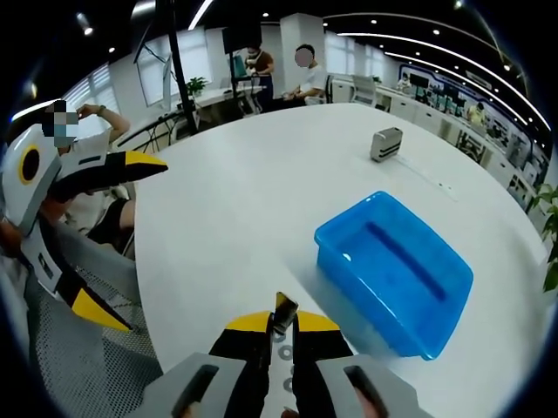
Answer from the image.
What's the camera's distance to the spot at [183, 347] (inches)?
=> Around 5.5 inches.
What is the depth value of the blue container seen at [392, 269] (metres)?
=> Around 0.190 metres.
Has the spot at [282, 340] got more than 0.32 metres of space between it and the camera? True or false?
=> False.
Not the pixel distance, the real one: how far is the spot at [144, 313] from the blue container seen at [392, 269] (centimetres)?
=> Around 31.3 centimetres.
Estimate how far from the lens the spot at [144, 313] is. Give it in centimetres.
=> Around 16.1 centimetres.
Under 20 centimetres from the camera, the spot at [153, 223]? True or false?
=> False.
